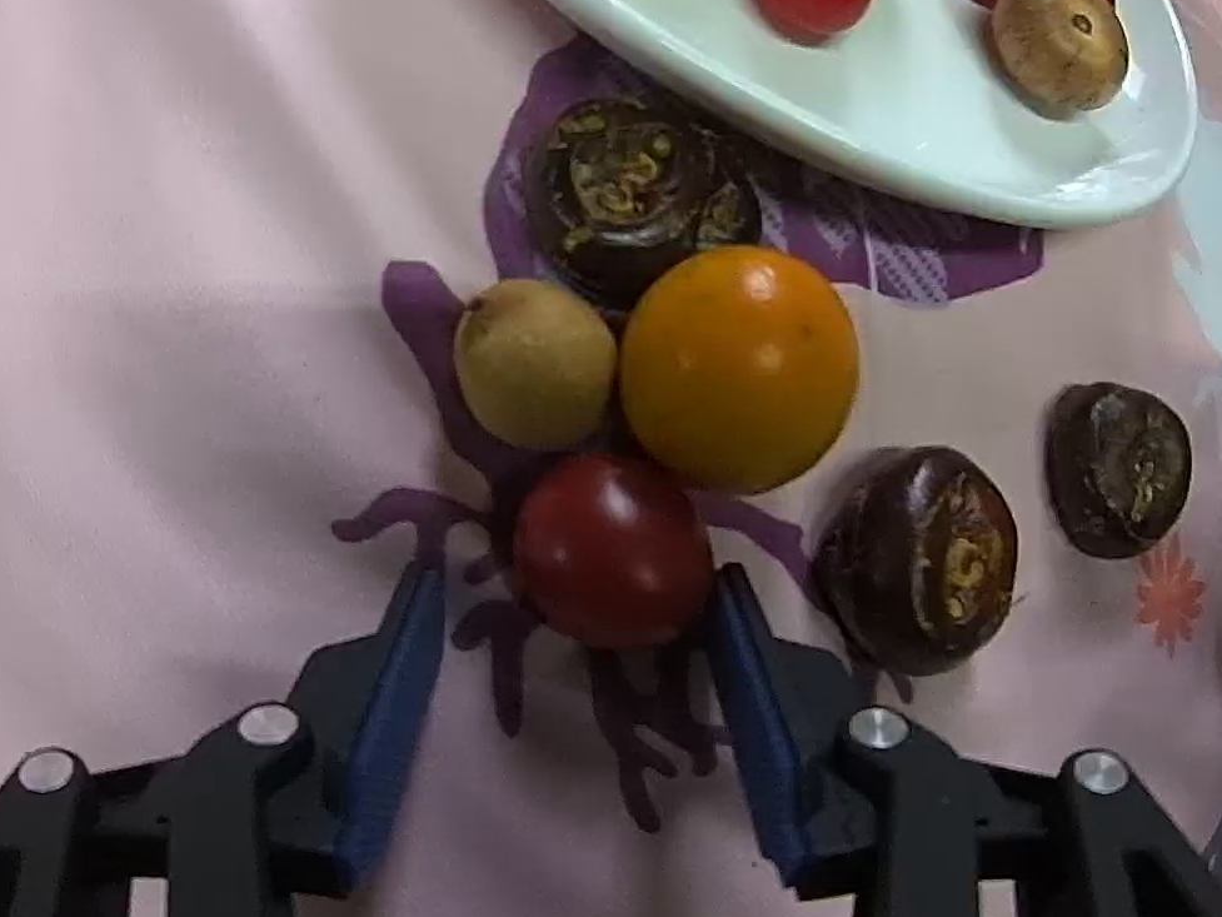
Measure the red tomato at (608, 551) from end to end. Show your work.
Real span ~ 3.3 cm
Edge pixels: (530, 493), (697, 618)
Span in the image = sqrt((697 - 530)**2 + (618 - 493)**2) = 209 px
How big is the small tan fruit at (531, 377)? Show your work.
Real span ~ 2.7 cm
Edge pixels: (519, 448), (547, 283)
Span in the image = sqrt((547 - 519)**2 + (448 - 283)**2) = 167 px
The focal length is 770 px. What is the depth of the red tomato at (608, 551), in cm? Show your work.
Depth = focal length * real span / span in the image = 770 * 3.3 / 209 = 12.2 cm
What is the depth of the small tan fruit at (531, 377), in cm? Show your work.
Depth = focal length * real span / span in the image = 770 * 2.7 / 167 = 12.4 cm
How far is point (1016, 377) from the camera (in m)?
0.16
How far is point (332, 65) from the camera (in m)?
0.14
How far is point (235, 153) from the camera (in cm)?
13.7
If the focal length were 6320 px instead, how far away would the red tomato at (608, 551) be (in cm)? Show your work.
Depth = focal length * real span / span in the image = 6320 * 3.3 / 209 = 99.8 cm
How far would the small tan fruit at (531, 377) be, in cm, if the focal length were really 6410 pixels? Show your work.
Depth = focal length * real span / span in the image = 6410 * 2.7 / 167 = 103.6 cm
